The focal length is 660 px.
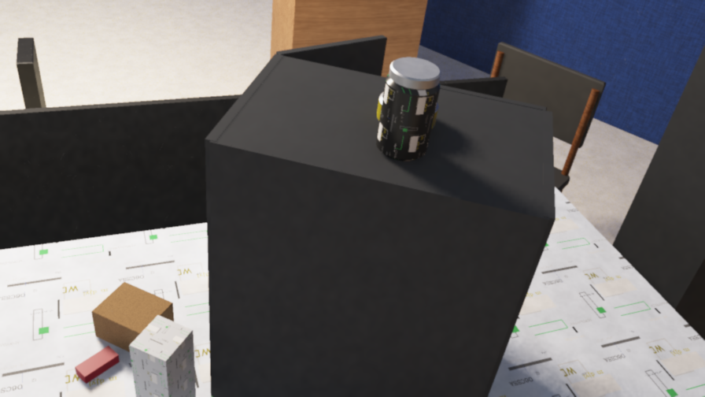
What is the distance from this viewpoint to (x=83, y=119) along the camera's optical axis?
5.328ft

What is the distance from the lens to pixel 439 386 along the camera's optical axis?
1019 mm

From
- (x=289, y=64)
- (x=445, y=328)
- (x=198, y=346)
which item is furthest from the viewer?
(x=198, y=346)

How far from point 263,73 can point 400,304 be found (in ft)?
1.341

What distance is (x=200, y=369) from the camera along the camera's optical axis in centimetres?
121.9

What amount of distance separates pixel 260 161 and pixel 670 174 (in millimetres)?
1272

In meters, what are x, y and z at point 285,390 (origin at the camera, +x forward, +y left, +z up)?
(1.113, 0.113, -0.323)

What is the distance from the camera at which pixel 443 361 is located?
0.986 meters

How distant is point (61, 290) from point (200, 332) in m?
0.304

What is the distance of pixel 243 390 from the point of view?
3.739 ft

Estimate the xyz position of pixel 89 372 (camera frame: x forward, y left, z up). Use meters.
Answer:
(1.163, 0.463, -0.307)

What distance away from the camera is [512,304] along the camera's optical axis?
2.925 ft

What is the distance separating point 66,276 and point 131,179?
1.505 ft

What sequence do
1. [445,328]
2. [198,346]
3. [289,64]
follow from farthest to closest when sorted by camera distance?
1. [198,346]
2. [289,64]
3. [445,328]

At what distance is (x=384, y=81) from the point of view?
1048 millimetres

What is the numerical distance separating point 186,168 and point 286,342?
90.1 centimetres

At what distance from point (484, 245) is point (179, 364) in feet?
1.722

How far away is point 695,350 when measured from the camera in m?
1.403

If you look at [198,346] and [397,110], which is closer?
[397,110]

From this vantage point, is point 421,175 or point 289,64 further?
point 289,64

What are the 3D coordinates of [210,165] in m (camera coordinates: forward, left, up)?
(0.875, 0.188, 0.043)

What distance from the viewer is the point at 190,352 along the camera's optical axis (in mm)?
1068

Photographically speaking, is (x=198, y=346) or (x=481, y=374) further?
(x=198, y=346)
